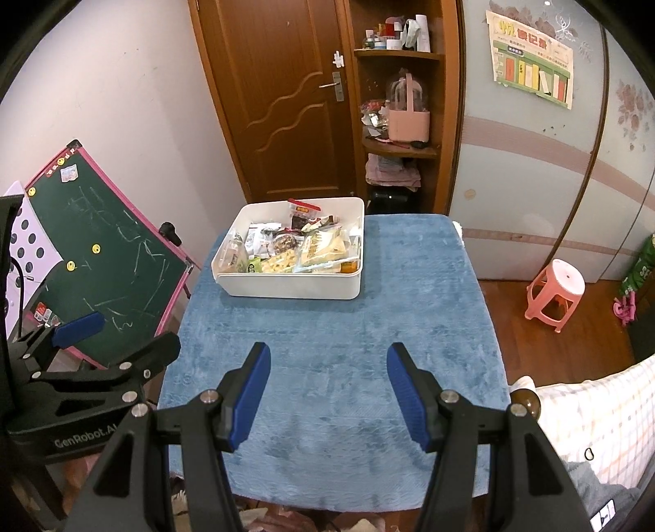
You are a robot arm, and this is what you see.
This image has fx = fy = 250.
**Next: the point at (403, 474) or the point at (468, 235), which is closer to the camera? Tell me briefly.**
the point at (403, 474)

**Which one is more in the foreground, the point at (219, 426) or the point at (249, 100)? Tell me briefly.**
Pretty sure it's the point at (219, 426).

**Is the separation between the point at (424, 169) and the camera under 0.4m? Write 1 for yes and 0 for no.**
0

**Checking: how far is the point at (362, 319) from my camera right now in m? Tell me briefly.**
0.466m or so.

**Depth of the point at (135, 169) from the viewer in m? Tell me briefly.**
Around 0.773m.

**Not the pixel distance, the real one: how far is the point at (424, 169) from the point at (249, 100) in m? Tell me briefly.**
Close to 1.131m.

